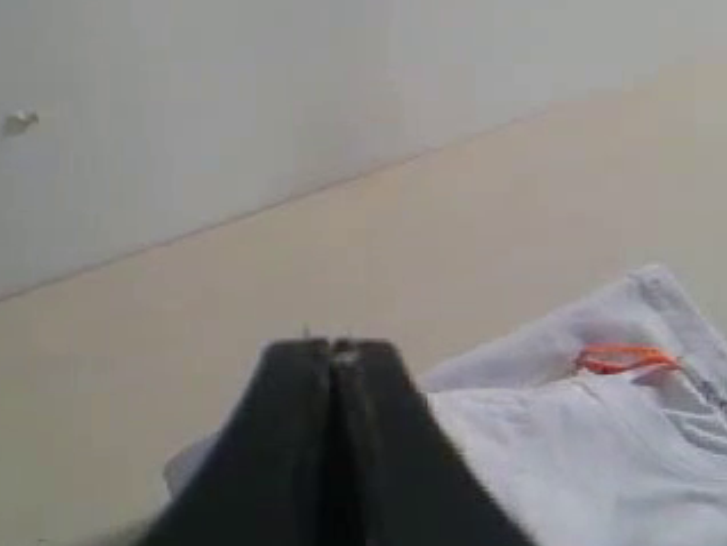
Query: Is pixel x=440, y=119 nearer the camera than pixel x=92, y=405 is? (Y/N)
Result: N
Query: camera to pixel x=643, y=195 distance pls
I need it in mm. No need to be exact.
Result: 802 mm
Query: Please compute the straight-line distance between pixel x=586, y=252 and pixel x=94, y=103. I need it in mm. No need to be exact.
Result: 337 mm
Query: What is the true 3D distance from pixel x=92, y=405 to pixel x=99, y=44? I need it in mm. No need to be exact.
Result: 224 mm
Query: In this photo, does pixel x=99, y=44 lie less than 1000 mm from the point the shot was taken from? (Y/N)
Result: Y
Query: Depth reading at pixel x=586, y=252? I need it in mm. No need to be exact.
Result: 750 mm
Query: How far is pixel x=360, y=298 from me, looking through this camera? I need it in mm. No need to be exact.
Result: 733 mm
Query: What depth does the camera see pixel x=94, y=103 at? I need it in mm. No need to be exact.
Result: 723 mm
